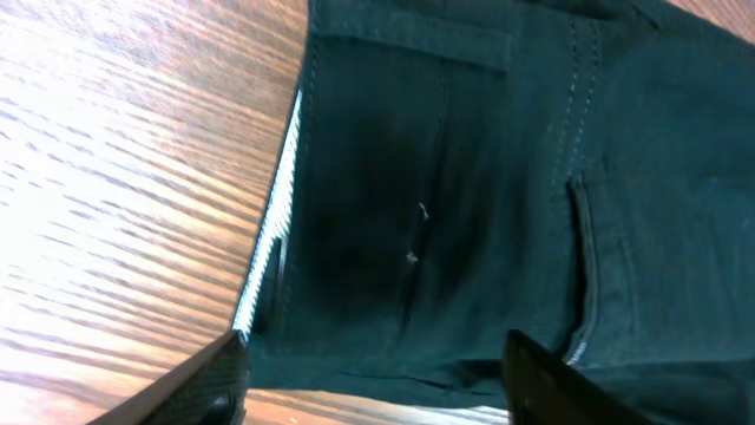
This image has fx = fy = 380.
Quick one: depth of the fabric at (525,175)?
6.6 in
Exercise: find the lateral displacement from the fingertips to the fabric at (525,175).
Right: 2.6 in
